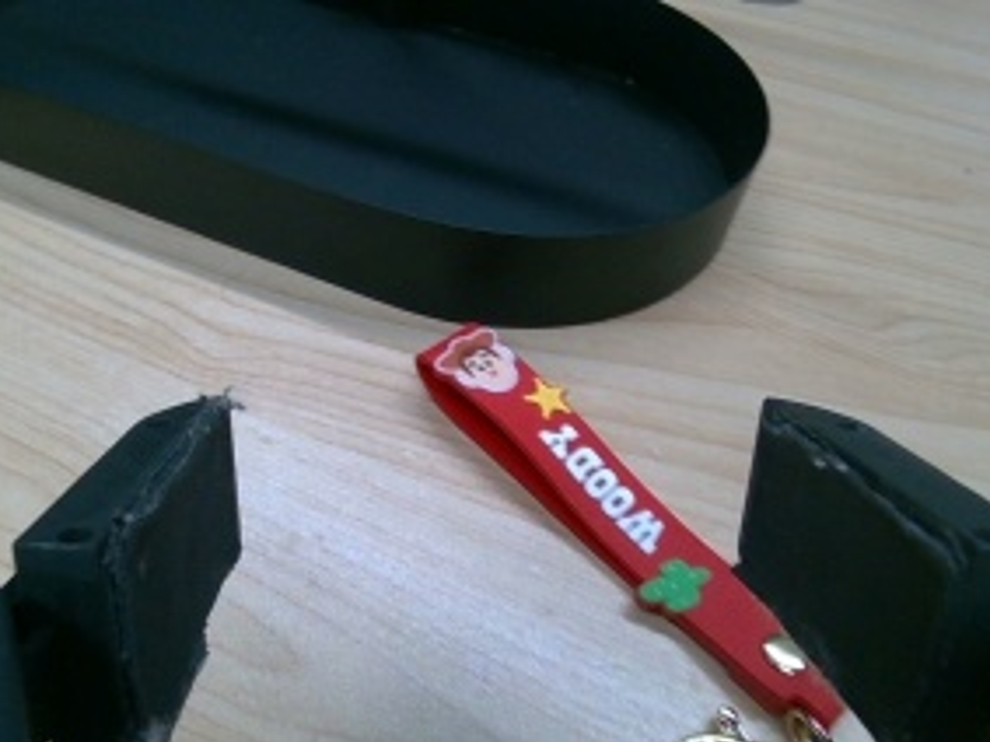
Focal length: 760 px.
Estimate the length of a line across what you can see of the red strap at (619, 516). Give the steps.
True size ≈ 10.5 cm
Edges: (444, 341), (828, 725)
Size in pixels = √((828 - 444)² + (725 - 341)²) = 543 px
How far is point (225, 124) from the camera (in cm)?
24.8
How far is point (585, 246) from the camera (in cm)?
17.9
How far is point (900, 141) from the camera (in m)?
0.274
